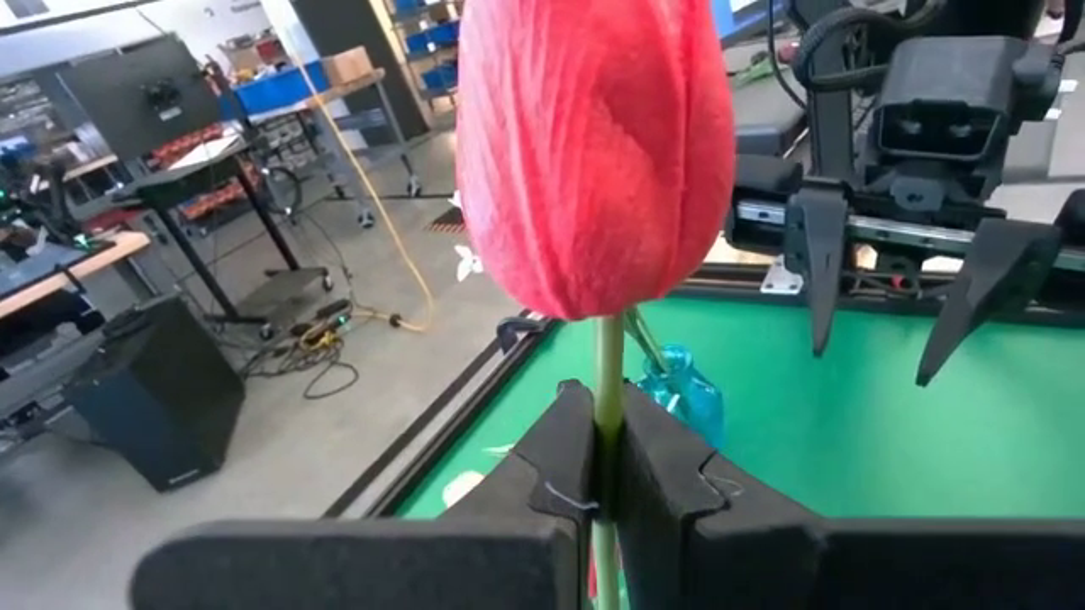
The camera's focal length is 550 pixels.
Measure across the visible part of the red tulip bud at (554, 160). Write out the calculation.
True span ~ 4.2 cm
Edges: (456, 160), (734, 160)
Span in pixels = 734 - 456 = 278 px
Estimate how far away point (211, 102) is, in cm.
296.7
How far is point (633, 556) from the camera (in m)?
0.080
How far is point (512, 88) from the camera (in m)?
0.074
